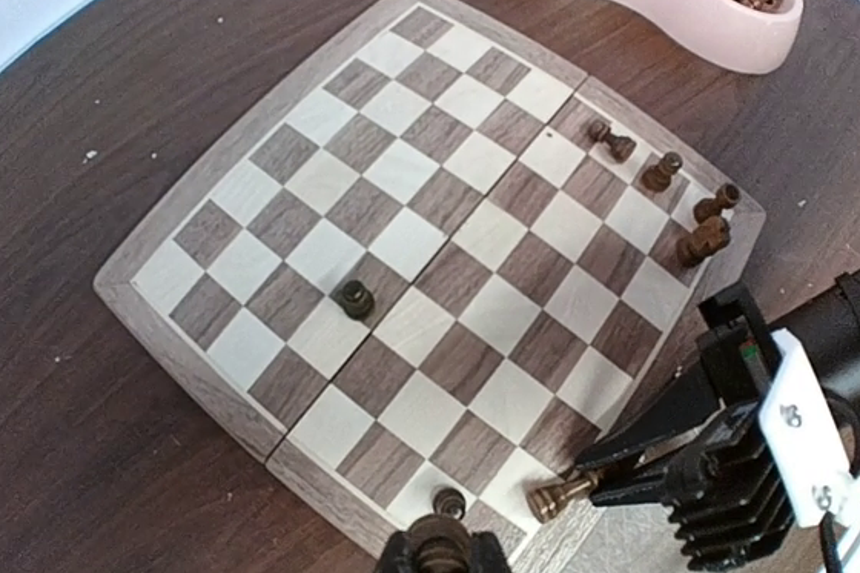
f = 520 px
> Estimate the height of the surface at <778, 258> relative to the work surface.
roughly 0.0 centimetres
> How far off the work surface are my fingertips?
roughly 16.3 centimetres
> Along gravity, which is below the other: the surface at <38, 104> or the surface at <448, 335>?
the surface at <38, 104>
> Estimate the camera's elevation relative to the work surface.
roughly 26.7 centimetres
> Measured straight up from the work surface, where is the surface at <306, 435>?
roughly 2.6 centimetres
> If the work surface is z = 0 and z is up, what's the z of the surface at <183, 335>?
roughly 2.5 centimetres
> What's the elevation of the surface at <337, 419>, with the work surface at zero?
roughly 2.6 centimetres
